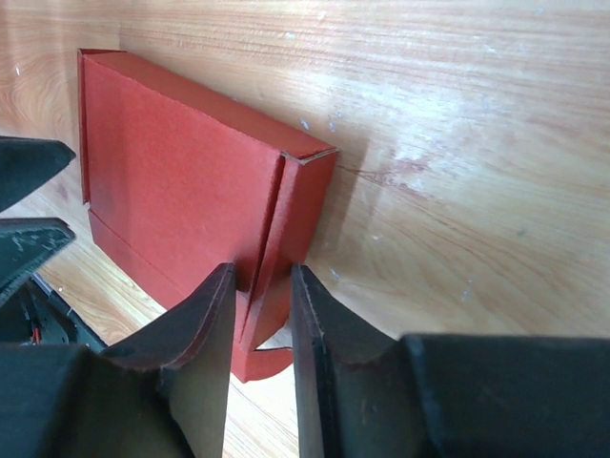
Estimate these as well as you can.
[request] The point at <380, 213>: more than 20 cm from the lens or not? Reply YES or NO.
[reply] NO
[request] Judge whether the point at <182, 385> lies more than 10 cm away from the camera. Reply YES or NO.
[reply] NO
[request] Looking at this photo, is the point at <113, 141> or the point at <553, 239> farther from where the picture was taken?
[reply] That would be the point at <113, 141>.
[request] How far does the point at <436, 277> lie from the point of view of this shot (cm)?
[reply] Roughly 12.8 cm from the viewpoint.
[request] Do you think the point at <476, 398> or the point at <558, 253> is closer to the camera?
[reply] The point at <476, 398> is nearer.
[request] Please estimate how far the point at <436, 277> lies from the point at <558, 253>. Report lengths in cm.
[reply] Best guess: 3.2 cm.
